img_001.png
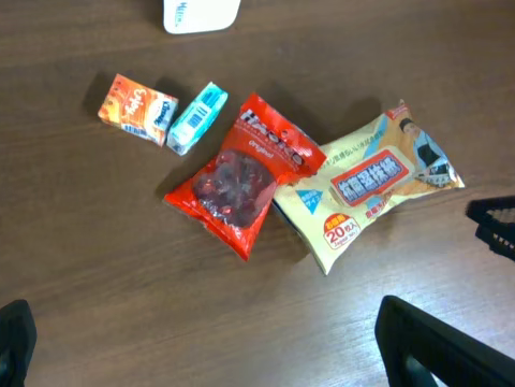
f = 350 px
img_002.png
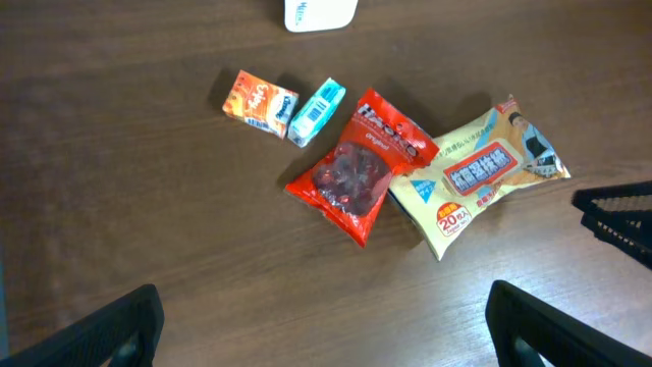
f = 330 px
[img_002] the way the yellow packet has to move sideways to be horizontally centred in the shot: left.
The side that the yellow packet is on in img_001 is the right.
